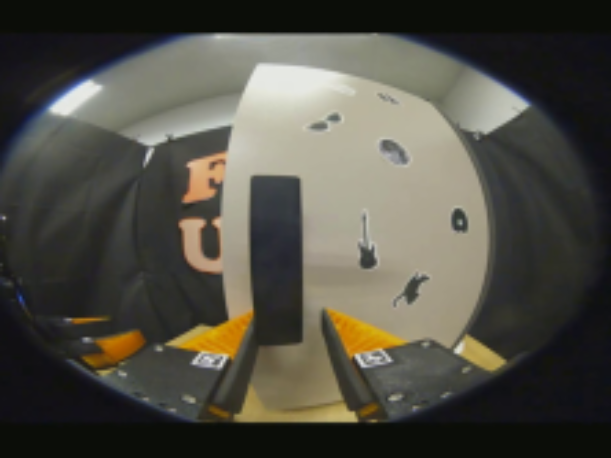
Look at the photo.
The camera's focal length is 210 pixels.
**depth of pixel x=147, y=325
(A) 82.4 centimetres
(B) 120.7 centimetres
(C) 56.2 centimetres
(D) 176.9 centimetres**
C

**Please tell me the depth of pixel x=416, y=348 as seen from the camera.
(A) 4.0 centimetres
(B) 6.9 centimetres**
B

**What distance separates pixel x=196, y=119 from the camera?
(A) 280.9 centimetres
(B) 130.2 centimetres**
B

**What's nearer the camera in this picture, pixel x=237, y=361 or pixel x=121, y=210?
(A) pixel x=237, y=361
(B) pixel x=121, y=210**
A

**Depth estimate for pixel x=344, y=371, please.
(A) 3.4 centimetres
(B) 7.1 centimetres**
B

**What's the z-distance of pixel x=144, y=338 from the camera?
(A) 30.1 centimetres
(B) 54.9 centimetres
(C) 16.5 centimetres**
B

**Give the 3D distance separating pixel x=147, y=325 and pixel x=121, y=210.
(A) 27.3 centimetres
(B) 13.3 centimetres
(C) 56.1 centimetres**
C

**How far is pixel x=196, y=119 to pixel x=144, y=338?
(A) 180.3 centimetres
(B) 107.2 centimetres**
A

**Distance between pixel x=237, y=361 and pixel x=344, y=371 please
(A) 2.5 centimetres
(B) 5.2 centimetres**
B

